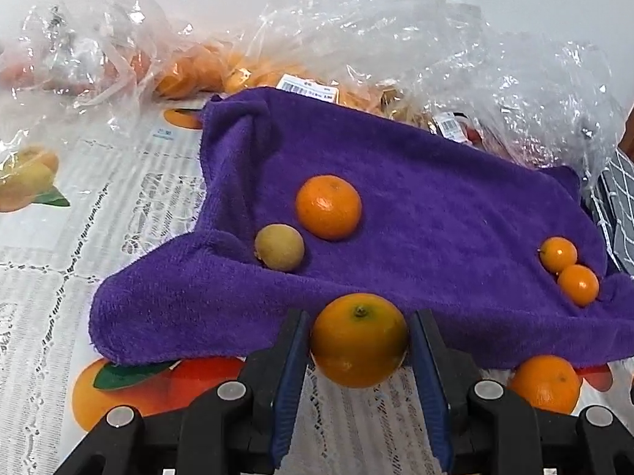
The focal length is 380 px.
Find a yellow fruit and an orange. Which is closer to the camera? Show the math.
Yellow fruit: pixel (277, 242), depth ≈ 18.7 cm
Orange: pixel (359, 335), depth ≈ 11.1 cm
Compare the depths: 11.1 < 18.7
Answer: orange
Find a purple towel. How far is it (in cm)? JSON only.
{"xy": [450, 233], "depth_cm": 28.2}
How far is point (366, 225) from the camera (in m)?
0.252
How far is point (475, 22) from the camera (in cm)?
41.4
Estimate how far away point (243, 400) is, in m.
0.073
